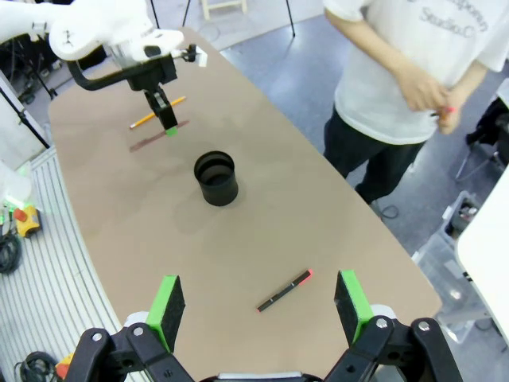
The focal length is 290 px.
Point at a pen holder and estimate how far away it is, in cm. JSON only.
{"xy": [215, 167], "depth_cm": 60.8}
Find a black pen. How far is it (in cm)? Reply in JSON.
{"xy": [308, 274], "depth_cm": 56.2}
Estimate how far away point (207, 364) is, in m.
0.499
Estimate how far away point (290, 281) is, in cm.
56.7
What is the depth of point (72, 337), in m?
0.633
